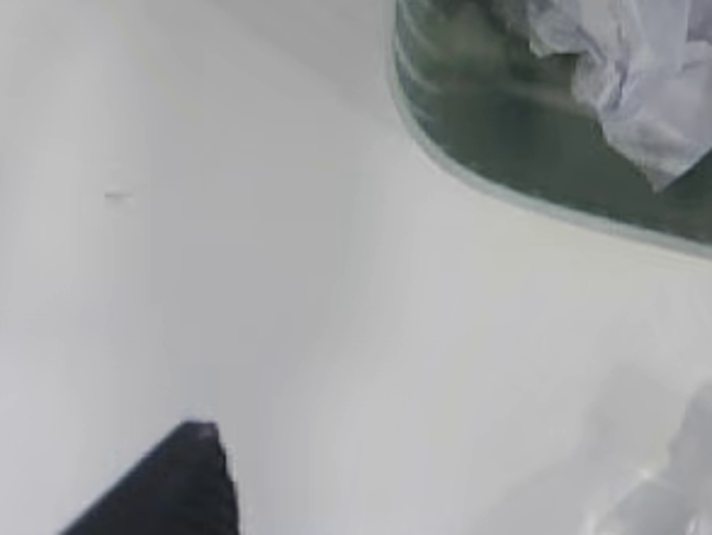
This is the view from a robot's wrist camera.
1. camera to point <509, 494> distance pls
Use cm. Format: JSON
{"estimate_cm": 34.9}
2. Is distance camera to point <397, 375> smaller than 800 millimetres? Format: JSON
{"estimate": true}
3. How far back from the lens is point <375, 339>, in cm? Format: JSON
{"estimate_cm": 35.2}
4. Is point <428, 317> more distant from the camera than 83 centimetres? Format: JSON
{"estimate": false}
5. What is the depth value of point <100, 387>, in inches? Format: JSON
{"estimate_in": 14.0}
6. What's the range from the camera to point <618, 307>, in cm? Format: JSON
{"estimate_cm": 34.9}
